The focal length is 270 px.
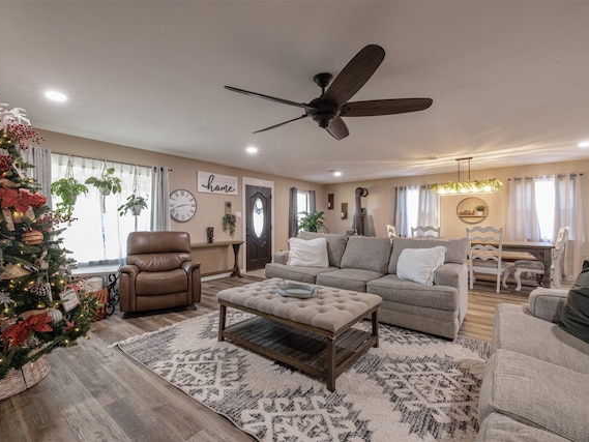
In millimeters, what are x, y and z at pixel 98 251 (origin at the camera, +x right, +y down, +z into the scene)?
(-2813, 431, 3778)

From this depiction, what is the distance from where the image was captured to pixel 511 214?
19.3 feet

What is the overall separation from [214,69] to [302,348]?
2320 millimetres

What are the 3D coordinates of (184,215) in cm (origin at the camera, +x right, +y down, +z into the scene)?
(-200, -9, 485)

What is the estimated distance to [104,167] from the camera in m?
3.85

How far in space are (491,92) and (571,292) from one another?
5.79ft

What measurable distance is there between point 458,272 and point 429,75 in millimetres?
1928

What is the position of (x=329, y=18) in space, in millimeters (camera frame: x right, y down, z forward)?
(196, -1163, 1575)

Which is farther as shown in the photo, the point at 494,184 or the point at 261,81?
the point at 494,184

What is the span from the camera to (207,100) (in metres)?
2.60

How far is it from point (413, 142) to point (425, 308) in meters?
2.44

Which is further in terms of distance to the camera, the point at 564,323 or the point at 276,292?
the point at 276,292

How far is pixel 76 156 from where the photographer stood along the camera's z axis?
358 cm

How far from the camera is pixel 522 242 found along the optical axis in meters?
4.88

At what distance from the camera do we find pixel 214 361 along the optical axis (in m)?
2.23

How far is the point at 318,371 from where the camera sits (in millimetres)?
1933

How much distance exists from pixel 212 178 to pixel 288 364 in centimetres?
406

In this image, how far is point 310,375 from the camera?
2.08 meters

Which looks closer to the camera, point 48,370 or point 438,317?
point 48,370

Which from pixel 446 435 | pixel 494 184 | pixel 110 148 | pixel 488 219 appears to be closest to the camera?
pixel 446 435

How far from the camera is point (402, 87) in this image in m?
2.42

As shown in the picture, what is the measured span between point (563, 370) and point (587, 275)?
3.07 feet

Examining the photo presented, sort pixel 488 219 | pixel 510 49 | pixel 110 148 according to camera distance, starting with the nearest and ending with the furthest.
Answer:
pixel 510 49
pixel 110 148
pixel 488 219
